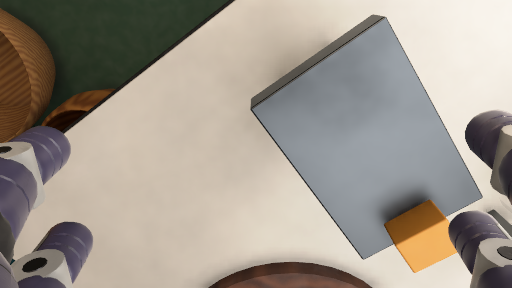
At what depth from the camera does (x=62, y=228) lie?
20.3 centimetres

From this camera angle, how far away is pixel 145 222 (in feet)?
1.966

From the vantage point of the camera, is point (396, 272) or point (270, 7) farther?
point (396, 272)

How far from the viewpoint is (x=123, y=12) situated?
4.414 feet

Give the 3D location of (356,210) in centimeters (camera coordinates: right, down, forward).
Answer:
(9.7, 6.4, 34.4)

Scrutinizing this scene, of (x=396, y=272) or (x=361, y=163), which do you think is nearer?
(x=361, y=163)

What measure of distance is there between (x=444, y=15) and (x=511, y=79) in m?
0.140

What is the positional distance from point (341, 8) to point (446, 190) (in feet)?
0.873

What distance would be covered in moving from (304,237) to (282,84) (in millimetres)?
377

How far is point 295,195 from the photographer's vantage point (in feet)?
1.898

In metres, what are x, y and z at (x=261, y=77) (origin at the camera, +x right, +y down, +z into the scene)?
(0.008, -0.094, 0.504)

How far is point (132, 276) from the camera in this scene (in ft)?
2.115

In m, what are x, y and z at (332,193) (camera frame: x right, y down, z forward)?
(0.072, 0.047, 0.337)

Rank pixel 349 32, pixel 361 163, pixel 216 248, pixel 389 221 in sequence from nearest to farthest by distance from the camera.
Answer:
pixel 349 32 < pixel 361 163 < pixel 389 221 < pixel 216 248

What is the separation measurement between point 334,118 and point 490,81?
33.6 cm

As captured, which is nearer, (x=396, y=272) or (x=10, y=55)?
(x=396, y=272)

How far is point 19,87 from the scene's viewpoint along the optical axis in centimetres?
144.8

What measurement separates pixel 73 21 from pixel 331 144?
1370 mm

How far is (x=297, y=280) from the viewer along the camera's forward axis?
60.7cm

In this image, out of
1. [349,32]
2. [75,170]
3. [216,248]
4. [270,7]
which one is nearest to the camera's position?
[349,32]

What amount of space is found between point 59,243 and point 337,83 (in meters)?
0.227

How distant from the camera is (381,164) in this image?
325 millimetres

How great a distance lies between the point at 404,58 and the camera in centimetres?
28.8
